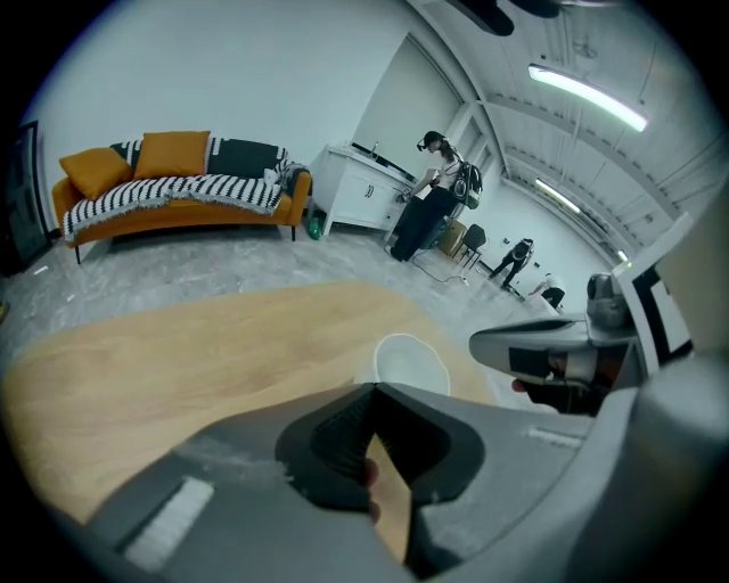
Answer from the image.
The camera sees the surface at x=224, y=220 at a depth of 0.81 meters.
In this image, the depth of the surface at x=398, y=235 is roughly 2.45 meters.
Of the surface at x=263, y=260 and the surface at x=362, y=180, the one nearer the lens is the surface at x=263, y=260.
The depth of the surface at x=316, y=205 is 1.67 meters.
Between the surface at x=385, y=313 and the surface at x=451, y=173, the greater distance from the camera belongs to the surface at x=451, y=173.
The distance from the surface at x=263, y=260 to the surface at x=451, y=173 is 1.64 meters.
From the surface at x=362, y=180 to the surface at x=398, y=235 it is 1.20 meters.
